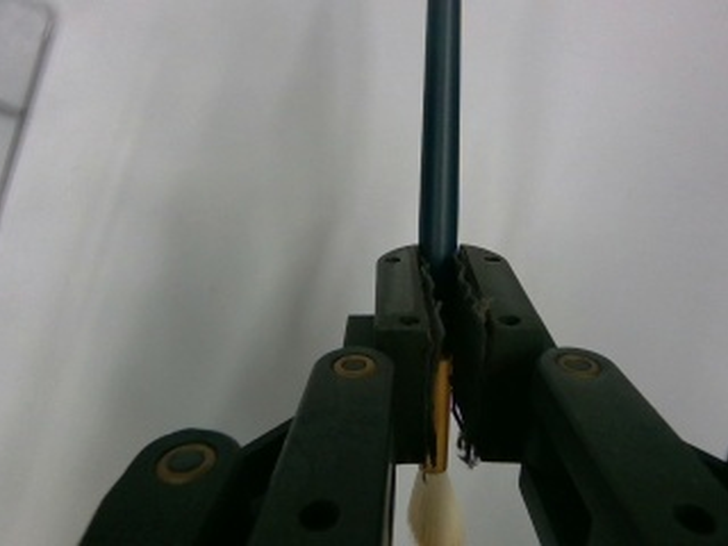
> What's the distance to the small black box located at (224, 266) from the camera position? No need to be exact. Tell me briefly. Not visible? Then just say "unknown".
unknown
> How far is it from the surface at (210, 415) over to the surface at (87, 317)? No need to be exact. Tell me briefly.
I'd say 57 mm.
